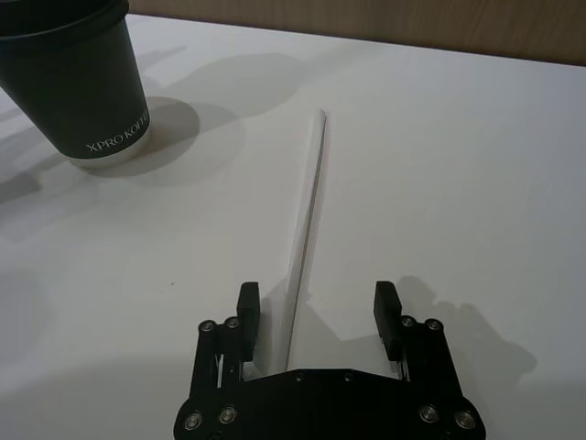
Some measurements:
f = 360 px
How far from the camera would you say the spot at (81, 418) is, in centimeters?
14.8 cm

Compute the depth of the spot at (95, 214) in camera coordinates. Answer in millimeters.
220 mm

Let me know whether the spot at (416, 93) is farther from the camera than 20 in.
no

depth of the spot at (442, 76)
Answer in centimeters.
31.0 cm

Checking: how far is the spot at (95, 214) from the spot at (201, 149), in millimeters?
82 mm

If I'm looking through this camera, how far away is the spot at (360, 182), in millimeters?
235 mm

